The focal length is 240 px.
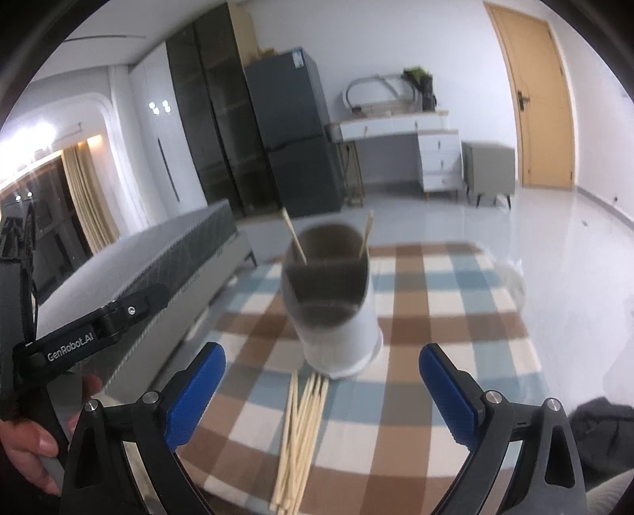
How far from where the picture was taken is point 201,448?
9.63 inches

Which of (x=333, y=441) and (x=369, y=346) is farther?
(x=369, y=346)

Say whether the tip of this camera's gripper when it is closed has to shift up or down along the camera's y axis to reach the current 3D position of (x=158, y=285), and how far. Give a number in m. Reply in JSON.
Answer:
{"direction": "up", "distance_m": 0.030}

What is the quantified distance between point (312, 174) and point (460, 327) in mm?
1731

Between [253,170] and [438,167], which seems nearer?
[438,167]

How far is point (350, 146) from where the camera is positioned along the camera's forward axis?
203.5cm

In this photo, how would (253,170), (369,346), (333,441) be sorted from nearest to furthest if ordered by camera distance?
1. (333,441)
2. (369,346)
3. (253,170)

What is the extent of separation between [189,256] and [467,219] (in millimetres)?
1650

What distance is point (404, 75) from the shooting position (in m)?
1.502

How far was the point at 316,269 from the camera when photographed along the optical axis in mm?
302

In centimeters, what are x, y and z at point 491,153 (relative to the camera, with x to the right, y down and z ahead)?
(118.5, -86.3, 126.5)

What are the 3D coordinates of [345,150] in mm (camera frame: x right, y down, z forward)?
(204, -1159, 2061)

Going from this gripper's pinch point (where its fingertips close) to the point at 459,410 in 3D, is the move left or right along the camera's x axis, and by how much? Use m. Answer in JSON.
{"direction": "right", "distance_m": 0.047}

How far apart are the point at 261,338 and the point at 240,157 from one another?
197.4 cm

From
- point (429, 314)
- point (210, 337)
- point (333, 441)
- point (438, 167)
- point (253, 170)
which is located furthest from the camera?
point (253, 170)

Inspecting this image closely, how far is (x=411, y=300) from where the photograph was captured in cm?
41.7

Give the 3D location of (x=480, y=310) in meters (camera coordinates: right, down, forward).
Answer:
(0.266, 0.060, 0.352)

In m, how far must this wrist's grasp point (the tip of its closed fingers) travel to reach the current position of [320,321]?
0.156

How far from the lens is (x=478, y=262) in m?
0.455

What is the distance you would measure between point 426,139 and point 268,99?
1237 mm

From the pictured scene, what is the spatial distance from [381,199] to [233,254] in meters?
1.412

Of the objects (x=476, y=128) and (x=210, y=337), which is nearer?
(x=210, y=337)

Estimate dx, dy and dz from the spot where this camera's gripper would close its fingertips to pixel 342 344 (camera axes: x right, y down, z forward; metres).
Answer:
(0.021, 0.044, 0.148)

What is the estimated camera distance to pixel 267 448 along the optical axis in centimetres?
24.4

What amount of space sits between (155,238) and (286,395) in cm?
114.0

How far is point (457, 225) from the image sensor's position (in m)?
1.372

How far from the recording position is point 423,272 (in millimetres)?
477
